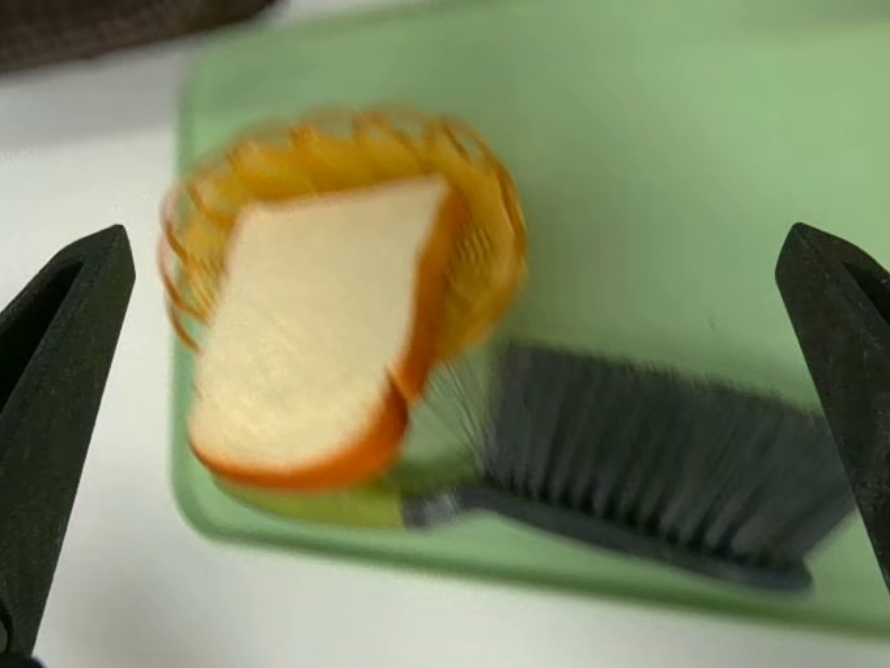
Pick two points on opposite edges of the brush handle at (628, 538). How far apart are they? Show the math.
Actual size ≈ 13.4 cm
Edges: (450, 495), (811, 584)
Apparent size = sqrt((811 - 450)^2 + (584 - 495)^2) = 372 px
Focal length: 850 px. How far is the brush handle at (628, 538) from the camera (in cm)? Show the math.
Depth = focal length * actual size / apparent size = 850 * 13.4 / 372 = 30.6 cm
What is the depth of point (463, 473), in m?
0.383
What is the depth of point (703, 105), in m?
0.345
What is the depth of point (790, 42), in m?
0.331
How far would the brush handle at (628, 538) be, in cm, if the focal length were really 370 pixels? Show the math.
Depth = focal length * actual size / apparent size = 370 * 13.4 / 372 = 13.3 cm
